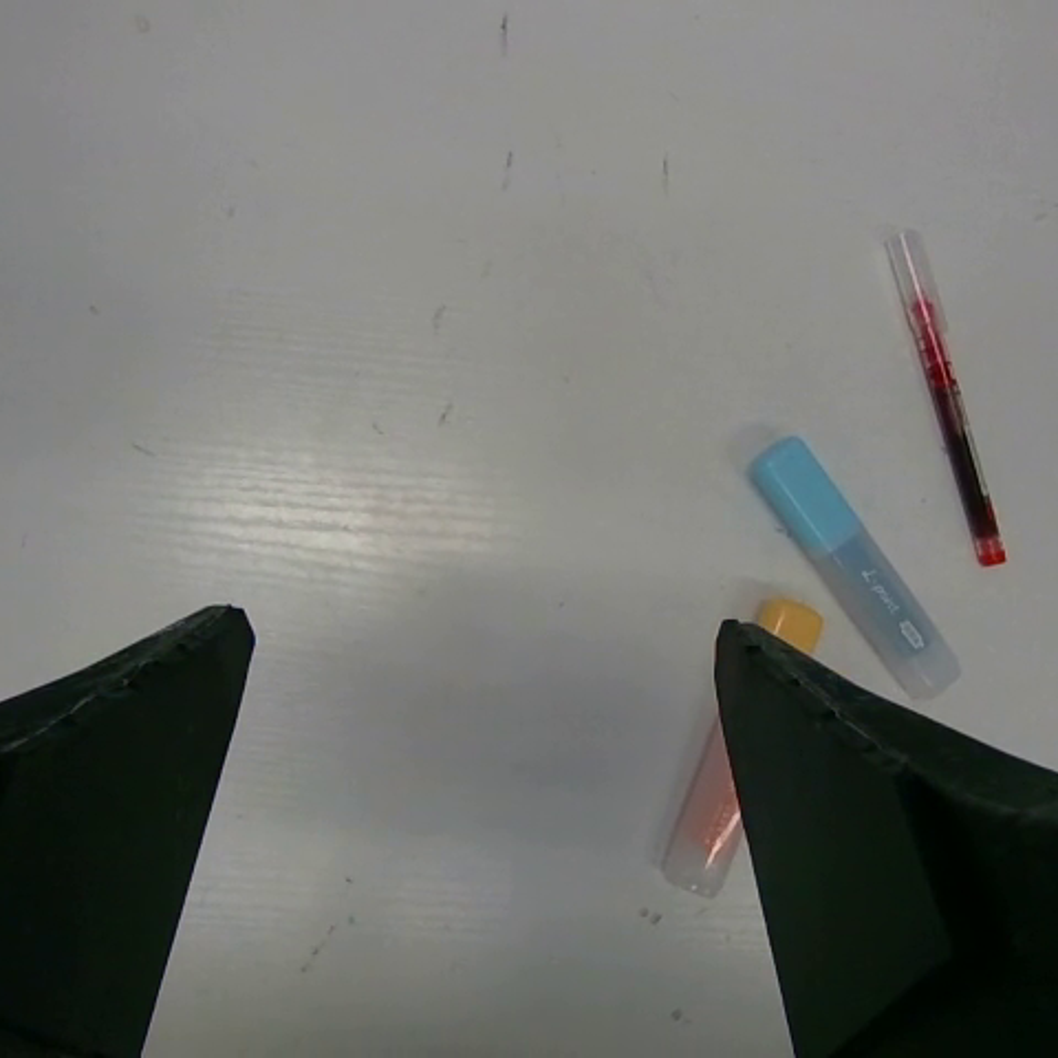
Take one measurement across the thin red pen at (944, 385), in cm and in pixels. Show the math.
Physical size ~ 14.2 cm
Edge pixels: (901, 233), (996, 564)
Apparent size = sqrt((996 - 901)**2 + (564 - 233)**2) = 344 px
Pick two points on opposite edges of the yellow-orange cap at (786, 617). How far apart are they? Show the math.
Physical size ~ 2.5 cm
Edge pixels: (762, 603), (819, 637)
Apparent size = sqrt((819 - 762)**2 + (637 - 603)**2) = 66 px
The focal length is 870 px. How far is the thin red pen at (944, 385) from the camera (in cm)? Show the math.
Distance = focal length * physical size / apparent size = 870 * 14.2 / 344 = 35.9 cm
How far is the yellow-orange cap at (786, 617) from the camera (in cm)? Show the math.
Distance = focal length * physical size / apparent size = 870 * 2.5 / 66 = 33.0 cm
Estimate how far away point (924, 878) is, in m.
0.074
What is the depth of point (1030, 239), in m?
0.362
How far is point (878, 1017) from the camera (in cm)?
8.4
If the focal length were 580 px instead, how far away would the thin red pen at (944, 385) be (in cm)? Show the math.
Distance = focal length * physical size / apparent size = 580 * 14.2 / 344 = 23.9 cm
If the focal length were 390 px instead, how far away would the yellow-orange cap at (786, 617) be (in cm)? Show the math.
Distance = focal length * physical size / apparent size = 390 * 2.5 / 66 = 14.8 cm
